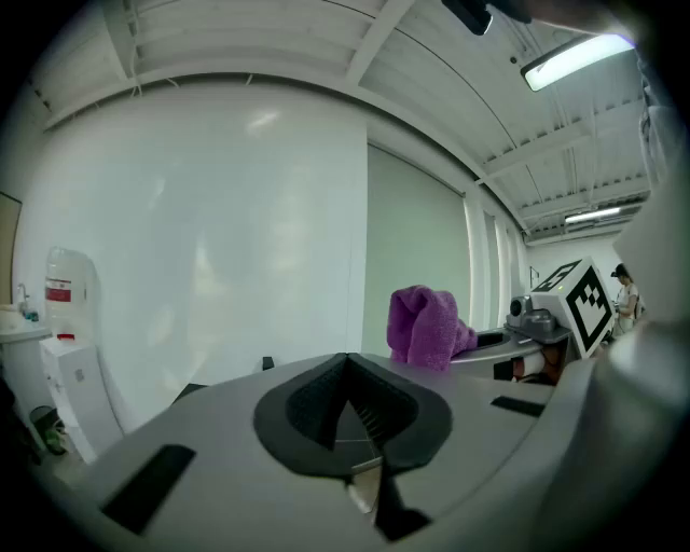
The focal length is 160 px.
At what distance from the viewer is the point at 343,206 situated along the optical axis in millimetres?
902

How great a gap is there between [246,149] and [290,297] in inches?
34.93

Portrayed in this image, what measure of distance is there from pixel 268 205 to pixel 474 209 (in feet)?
8.102

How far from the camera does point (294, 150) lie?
2.668ft

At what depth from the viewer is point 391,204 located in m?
1.321

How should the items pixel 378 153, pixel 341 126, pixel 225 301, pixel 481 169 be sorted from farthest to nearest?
pixel 481 169 > pixel 378 153 > pixel 341 126 > pixel 225 301

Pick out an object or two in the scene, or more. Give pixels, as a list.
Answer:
- faucet (24,295)
- cloth (426,328)

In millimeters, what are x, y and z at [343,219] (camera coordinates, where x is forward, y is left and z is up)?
(895, 13, 322)

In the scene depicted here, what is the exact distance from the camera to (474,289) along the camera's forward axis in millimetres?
1740

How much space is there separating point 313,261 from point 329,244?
0.426 feet

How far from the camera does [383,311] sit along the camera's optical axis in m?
1.196

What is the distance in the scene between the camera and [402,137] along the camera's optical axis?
1264 millimetres

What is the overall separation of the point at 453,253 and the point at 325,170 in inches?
62.40

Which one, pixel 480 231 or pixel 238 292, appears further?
pixel 480 231

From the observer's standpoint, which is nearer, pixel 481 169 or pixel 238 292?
pixel 238 292

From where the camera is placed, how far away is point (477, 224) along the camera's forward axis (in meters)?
1.780

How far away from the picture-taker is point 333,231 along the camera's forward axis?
86.8 centimetres

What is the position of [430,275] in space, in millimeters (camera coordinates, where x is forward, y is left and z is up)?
(1442, -807, 4)
